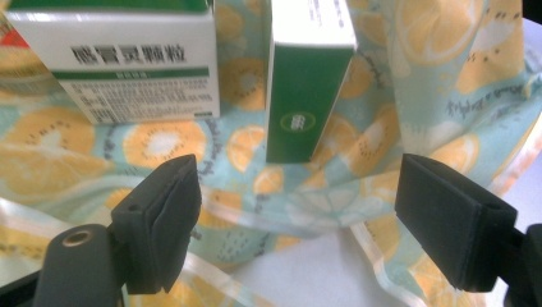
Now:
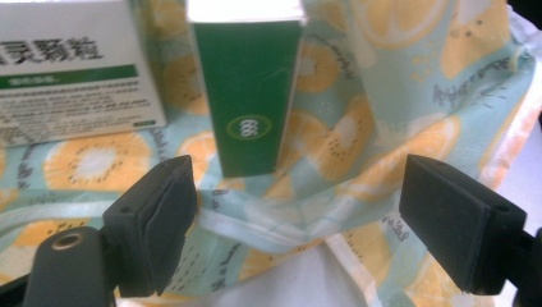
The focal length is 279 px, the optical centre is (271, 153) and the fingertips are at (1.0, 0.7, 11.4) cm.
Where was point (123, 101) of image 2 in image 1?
[191, 95]
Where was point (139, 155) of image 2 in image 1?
[197, 140]
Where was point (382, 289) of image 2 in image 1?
[389, 265]
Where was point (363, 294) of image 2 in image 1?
[373, 267]
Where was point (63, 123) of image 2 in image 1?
[141, 109]
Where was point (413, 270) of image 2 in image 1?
[417, 252]
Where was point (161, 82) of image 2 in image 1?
[219, 80]
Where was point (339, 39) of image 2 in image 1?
[373, 50]
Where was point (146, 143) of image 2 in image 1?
[202, 131]
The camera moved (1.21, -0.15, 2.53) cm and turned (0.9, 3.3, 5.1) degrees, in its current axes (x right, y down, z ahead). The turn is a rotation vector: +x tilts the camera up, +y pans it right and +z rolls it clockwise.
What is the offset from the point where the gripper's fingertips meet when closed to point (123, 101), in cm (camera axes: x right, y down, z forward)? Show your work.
Match in image 1: (191, 95)
Lens distortion: small
Without the rotation = (191, 95) rotated by (-0.9, -3.3, -5.1) degrees = (169, 107)
Disparity in x = 169 - 123 = 46 px
Pixels from centre = 169 - 271 = -102 px
Depth = (focal length * move right - pixels from centre * move ahead) / disparity = (279 * 1.21 - (-102) * 2.53) / 46 = (337.59 - (-258.06)) / 46 = 595.65 / 46 = 12.9 cm
Right of the camera = (x - centre x) * depth / focal length = (123 - 271) * 12.9 / 279 = -6.8 cm
Down from the camera = (y - centre y) * depth / focal length = (101 - 153) * 12.9 / 279 = -2.4 cm
Offset = (right, down, depth) - fingertips = (-6.8, -2.4, 12.9) - (1.0, 0.7, 11.4) = (-7.8, -3.1, 1.5) cm
Is that point where the fingertips would close? no
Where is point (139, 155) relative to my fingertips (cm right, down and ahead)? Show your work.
Match in image 1: (197, 140)
Lens distortion: small
Without the rotation = (197, 140) rotated by (-0.9, -3.3, -5.1) degrees = (179, 152)
Disparity in x = 179 - 139 = 40 px
Pixels from centre = 179 - 271 = -92 px
Depth = (focal length * move right - pixels from centre * move ahead) / disparity = (279 * 1.21 - (-92) * 2.53) / 40 = (337.59 - (-232.76)) / 40 = 570.35 / 40 = 14.3 cm
Right of the camera = (x - centre x) * depth / focal length = (139 - 271) * 14.3 / 279 = -6.8 cm
Down from the camera = (y - centre y) * depth / focal length = (155 - 153) * 14.3 / 279 = 0.1 cm
Offset = (right, down, depth) - fingertips = (-6.8, 0.1, 14.3) - (1.0, 0.7, 11.4) = (-7.8, -0.6, 2.9) cm
Is that point where the fingertips would close? no
